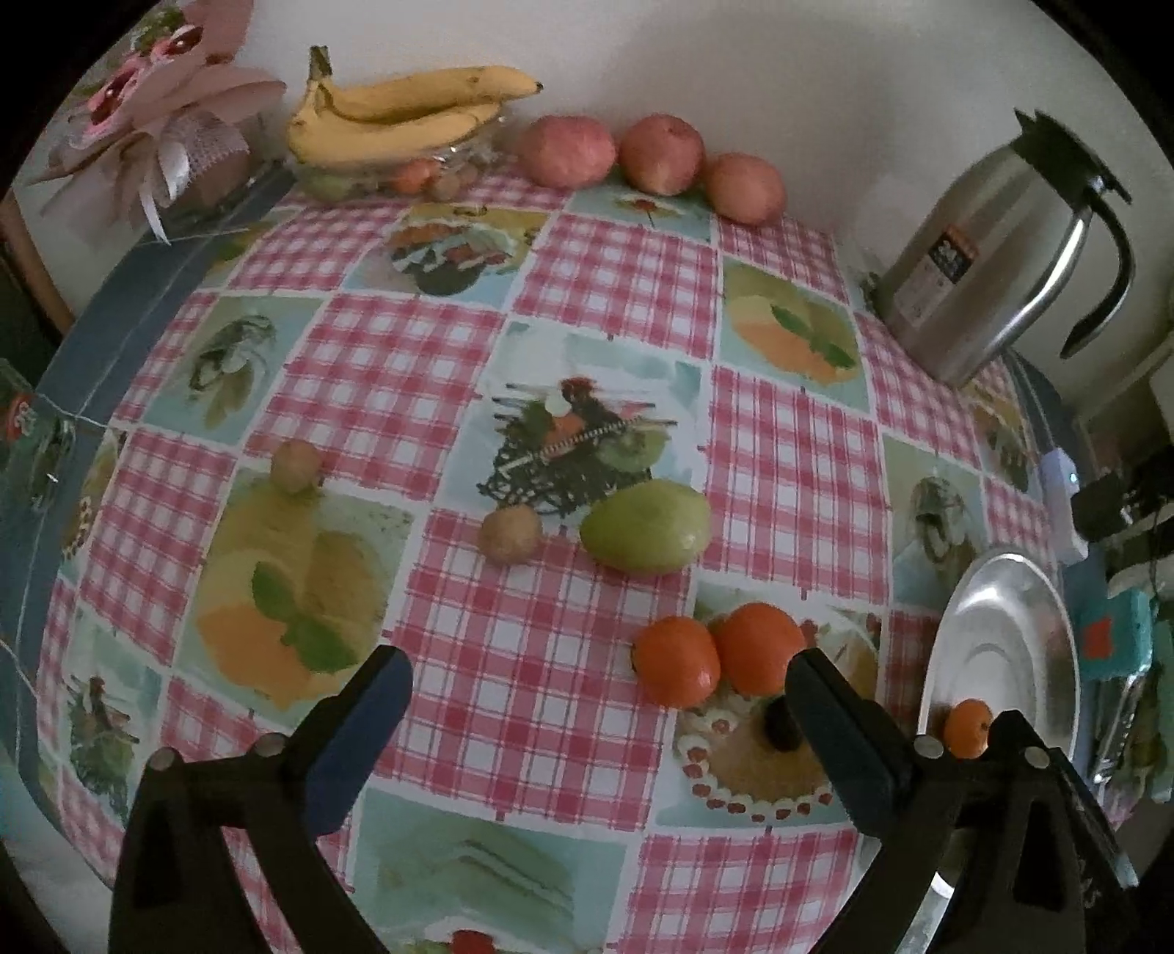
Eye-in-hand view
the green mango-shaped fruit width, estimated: 3.7 centimetres
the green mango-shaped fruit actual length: 5.2 centimetres
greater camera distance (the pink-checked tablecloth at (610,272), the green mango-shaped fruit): The pink-checked tablecloth
